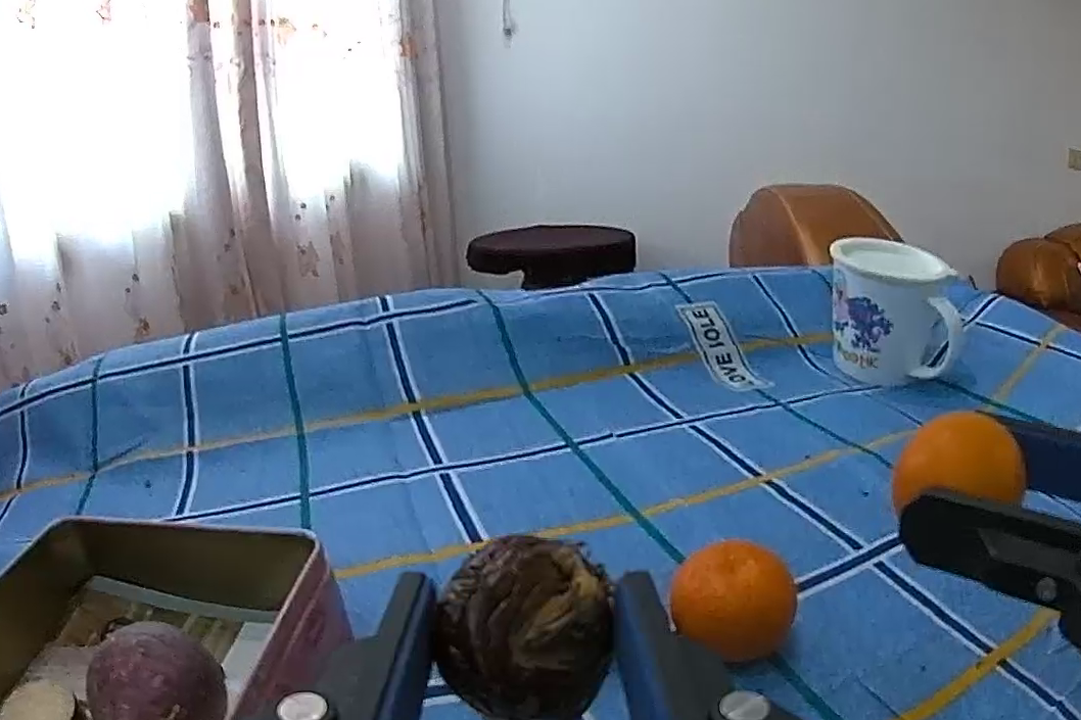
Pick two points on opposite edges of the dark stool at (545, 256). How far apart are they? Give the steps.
True size ≈ 59.0 cm
Edges: (467, 264), (636, 248)
Size in the image = √((636 − 467)² + (264 − 248)²) = 170 px
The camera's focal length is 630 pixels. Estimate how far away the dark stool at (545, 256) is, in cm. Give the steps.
Distance from the camera = focal length × true size / size in the image = 630 × 59.0 / 170 = 218.6 cm
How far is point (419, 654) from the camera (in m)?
0.100
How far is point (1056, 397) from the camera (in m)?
0.327
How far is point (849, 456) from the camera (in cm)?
32.5
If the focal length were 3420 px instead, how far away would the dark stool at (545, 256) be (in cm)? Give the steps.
Distance from the camera = focal length × true size / size in the image = 3420 × 59.0 / 170 = 1186.9 cm
